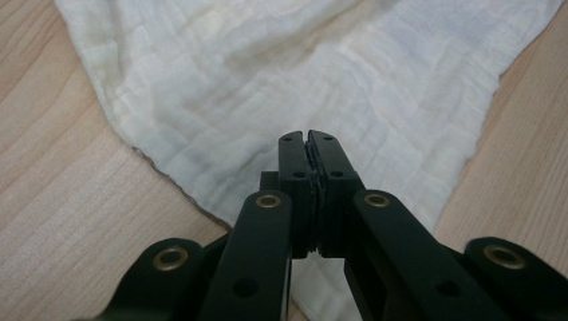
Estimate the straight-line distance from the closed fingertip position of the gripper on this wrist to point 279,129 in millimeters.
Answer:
23

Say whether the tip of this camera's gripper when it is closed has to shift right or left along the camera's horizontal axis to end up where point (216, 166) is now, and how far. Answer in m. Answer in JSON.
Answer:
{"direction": "left", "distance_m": 0.037}

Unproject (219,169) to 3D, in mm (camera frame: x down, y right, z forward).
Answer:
(3, -26, 115)

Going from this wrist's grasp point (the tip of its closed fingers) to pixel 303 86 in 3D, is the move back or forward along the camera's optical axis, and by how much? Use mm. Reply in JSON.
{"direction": "forward", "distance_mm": 20}

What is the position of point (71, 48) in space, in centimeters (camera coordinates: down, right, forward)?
(-4.8, -9.1, 12.3)

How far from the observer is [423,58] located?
0.15 meters

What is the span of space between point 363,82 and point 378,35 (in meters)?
0.03

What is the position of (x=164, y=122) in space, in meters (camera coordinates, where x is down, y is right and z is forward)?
(-0.016, -0.049, 0.118)

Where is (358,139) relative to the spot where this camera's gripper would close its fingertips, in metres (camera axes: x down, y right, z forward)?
(-0.011, 0.022, 0.015)

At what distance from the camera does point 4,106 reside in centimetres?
11.2

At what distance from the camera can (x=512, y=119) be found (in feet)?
0.46

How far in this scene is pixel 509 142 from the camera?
137 millimetres

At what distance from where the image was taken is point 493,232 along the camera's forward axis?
0.12 m

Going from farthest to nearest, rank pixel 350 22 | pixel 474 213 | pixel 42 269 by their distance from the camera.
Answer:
pixel 350 22 > pixel 474 213 > pixel 42 269

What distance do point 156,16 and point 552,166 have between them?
198mm

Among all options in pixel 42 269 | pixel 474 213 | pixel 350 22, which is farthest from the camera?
pixel 350 22

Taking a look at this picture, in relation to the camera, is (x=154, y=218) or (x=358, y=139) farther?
(x=358, y=139)

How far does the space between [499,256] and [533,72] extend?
5.69 inches

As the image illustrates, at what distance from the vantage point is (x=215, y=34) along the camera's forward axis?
134mm

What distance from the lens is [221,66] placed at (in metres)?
0.13

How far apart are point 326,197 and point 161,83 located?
0.09 m

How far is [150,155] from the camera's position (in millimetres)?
113

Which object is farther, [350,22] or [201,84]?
[350,22]

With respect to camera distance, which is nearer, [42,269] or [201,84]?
[42,269]

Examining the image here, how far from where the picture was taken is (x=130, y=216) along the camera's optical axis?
0.11m

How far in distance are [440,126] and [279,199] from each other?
9.8cm

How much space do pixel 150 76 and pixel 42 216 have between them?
0.07 m
